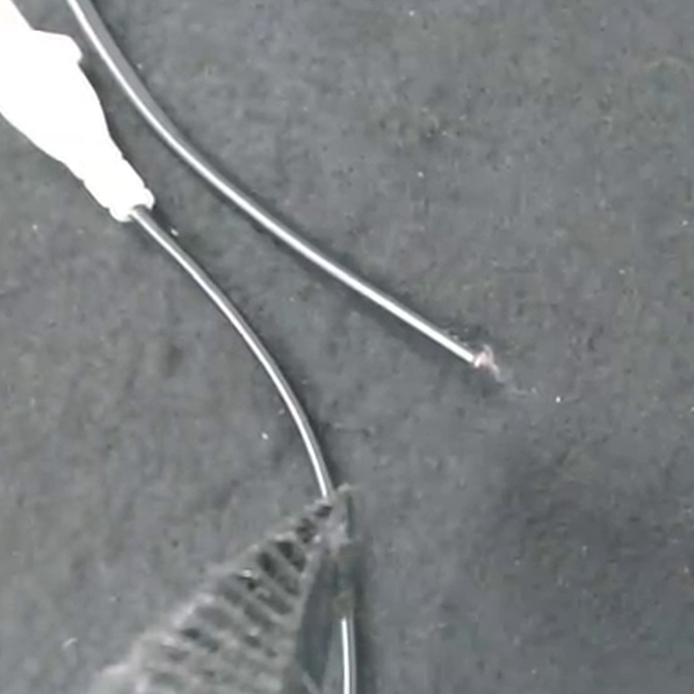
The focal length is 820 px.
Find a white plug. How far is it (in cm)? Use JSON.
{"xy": [22, 67], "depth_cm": 16.3}
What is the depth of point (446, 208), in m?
0.17
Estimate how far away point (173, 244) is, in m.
0.17
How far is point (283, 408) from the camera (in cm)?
16.5
